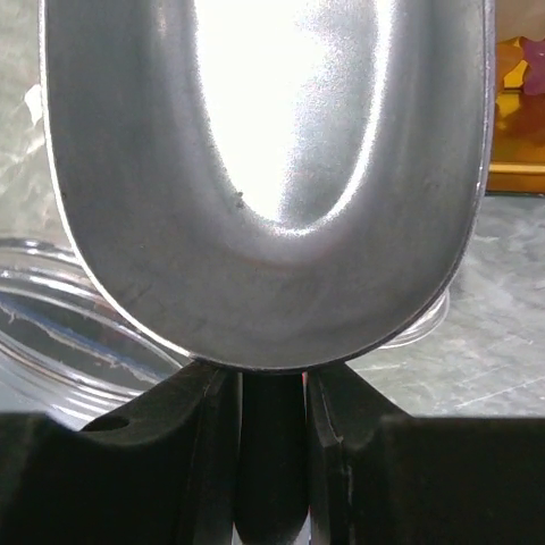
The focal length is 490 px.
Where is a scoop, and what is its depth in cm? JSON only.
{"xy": [267, 127], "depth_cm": 12.6}
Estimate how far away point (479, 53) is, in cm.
9.6
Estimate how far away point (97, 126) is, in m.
0.107
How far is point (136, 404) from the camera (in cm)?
8.4
